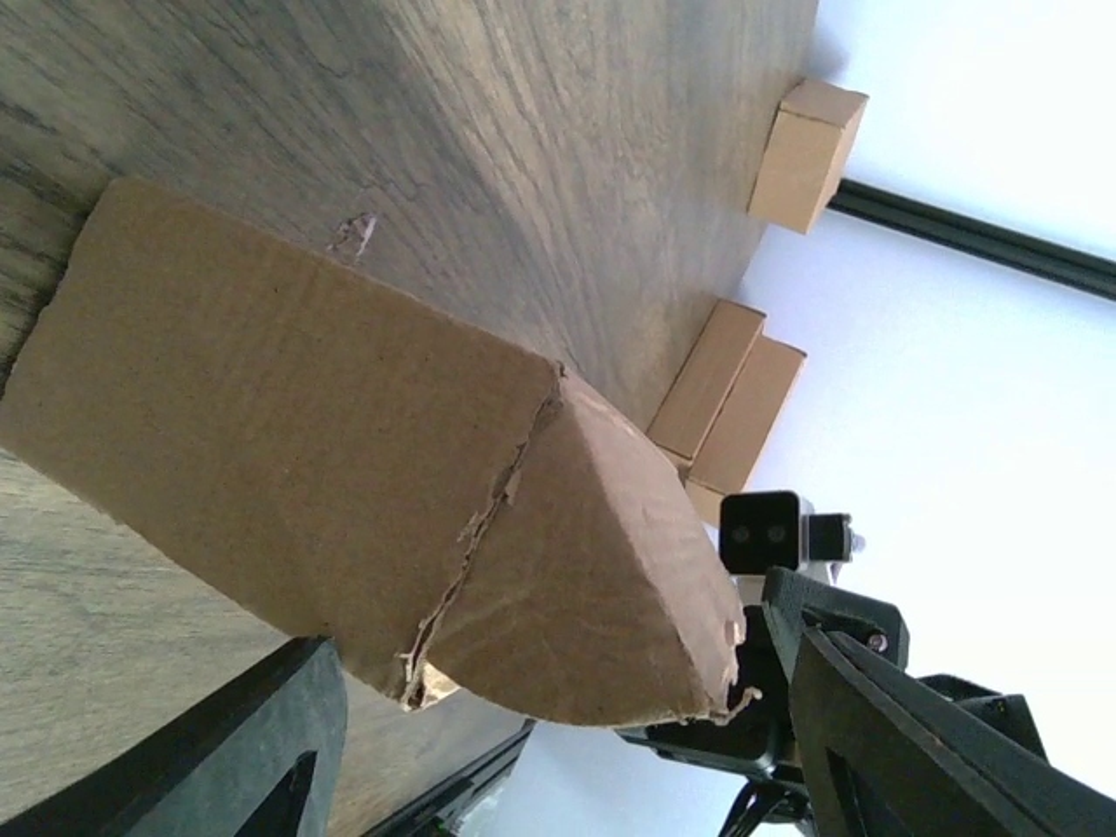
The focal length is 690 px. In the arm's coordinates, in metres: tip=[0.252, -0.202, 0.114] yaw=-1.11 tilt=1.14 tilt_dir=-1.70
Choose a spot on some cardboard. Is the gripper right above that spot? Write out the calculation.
Cardboard: pixel (377, 471)
Where the gripper would land: (54, 379)
Error right in the image ~ 0.006 m
Error up in the image ~ 0.019 m, ignoring height (the point only appears below the landing spot because of the viewpoint)
Image right, in the arm's axes = (cos(yaw), sin(yaw)) = (cos(-1.11), sin(-1.11)) = (0.445, -0.896)
Image up, in the arm's axes = (-sin(yaw), cos(yaw)) = (0.896, 0.445)
Move = error right * image right + error up * image up = 0.006 * (0.445, -0.896) + 0.019 * (0.896, 0.445) = (0.020, 0.003) m
New position = tip + move = (0.252, -0.202) + (0.020, 0.003) = (0.272, -0.199) m
Distance to move = sqrt(0.020**2 + 0.003**2) = 0.02022 m
Lined up (within 0.02 m)? 0.02022 >= 0.02, so no
